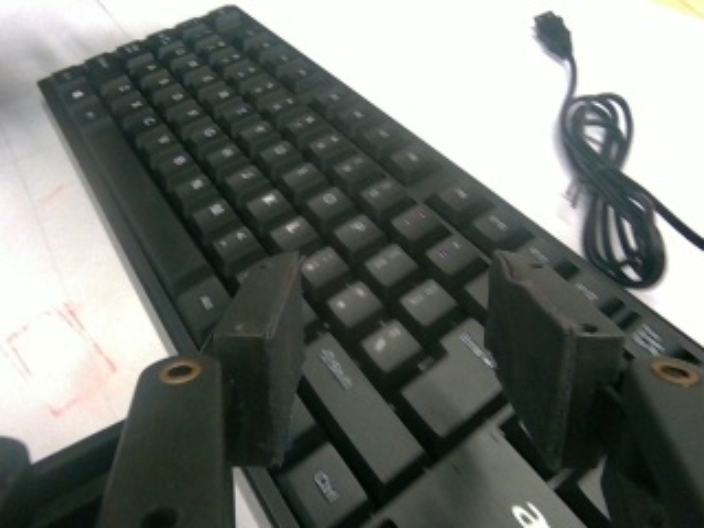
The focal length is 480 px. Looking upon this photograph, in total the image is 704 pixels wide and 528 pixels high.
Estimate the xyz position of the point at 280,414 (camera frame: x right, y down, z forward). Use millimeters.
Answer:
(-12, 25, 78)

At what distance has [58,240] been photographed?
0.21 metres

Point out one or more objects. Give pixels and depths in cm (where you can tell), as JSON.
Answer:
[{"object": "keyboard", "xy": [251, 141], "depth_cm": 21.0}, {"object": "cable", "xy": [601, 207]}]

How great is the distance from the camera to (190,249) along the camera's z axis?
17.7cm

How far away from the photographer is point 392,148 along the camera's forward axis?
7.97 inches

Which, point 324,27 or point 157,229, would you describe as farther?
point 324,27

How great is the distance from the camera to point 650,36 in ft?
0.96

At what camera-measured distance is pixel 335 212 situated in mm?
180

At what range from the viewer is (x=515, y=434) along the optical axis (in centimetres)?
13.0

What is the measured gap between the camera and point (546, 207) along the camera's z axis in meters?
0.21

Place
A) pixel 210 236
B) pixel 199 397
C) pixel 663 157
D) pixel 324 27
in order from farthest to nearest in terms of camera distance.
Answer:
pixel 324 27 > pixel 663 157 > pixel 210 236 > pixel 199 397

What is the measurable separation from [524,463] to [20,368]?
0.17 meters

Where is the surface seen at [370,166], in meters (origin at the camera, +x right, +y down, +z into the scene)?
(0.008, -0.040, 0.194)

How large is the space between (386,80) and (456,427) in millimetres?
208

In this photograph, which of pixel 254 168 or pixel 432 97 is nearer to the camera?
pixel 254 168

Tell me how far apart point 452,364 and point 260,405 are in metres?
0.08

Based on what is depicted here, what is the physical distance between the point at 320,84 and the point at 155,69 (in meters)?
0.09

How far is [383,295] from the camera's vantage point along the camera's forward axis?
0.516ft
